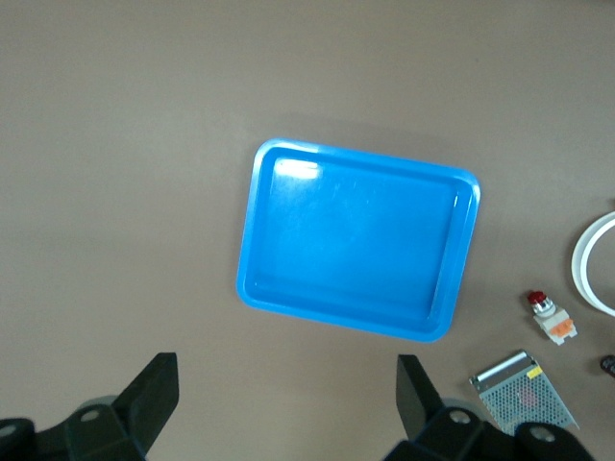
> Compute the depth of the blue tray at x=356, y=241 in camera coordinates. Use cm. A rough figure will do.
That's 58 cm.
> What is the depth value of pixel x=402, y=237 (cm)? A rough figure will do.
Maybe 58 cm.
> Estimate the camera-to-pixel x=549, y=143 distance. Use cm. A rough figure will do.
About 54 cm.
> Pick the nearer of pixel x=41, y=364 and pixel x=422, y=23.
Pixel x=422, y=23, by the look of it.
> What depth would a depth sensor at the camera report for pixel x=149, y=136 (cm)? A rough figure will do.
Estimated at 59 cm.
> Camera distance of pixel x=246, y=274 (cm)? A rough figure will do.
Its depth is about 58 cm.
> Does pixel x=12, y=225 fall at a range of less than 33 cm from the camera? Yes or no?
No.
